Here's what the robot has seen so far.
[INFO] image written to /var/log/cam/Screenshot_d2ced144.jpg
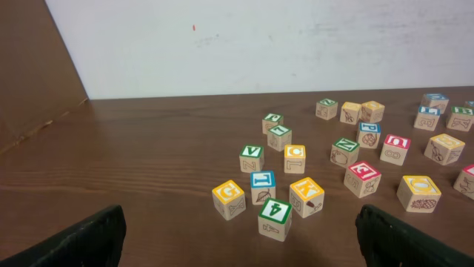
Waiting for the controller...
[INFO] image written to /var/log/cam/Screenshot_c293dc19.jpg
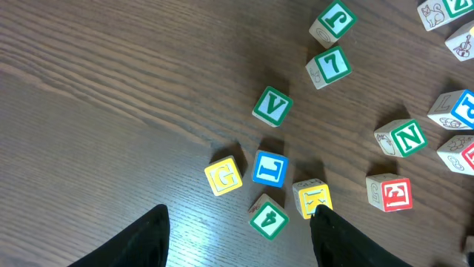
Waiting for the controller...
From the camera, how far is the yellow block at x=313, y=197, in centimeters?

23.7 centimetres.

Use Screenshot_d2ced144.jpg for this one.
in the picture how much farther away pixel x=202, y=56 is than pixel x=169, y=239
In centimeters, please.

31.0 centimetres.

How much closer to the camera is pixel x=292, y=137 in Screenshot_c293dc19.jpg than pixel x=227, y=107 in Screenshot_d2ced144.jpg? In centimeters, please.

29.4 centimetres.

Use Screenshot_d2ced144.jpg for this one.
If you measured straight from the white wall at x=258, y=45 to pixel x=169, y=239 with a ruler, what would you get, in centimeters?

45.0 centimetres.

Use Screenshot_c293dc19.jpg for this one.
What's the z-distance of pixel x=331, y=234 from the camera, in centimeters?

7.5 centimetres.

